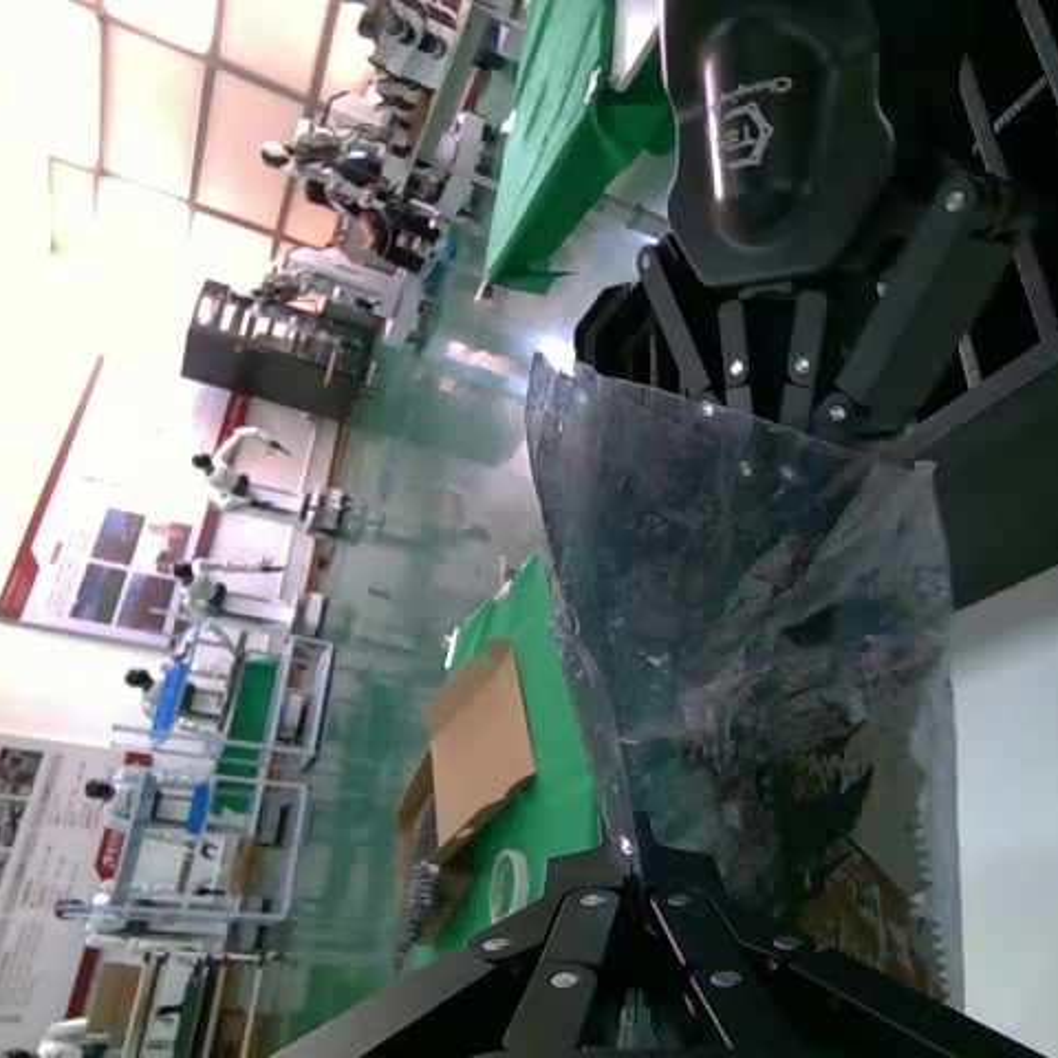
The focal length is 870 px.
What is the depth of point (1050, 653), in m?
0.465
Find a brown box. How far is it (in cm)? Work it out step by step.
Pixel: (477, 761)
Endpoints: (441, 877), (508, 644)
Size in pixels = sqrt((508 - 441)^2 + (877 - 644)^2) = 242 px
Real size: about 32.6 cm
Depth = focal length * real size / size in pixels = 870 * 32.6 / 242 = 117.2 cm
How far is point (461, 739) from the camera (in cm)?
123.2
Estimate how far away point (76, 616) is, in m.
7.079
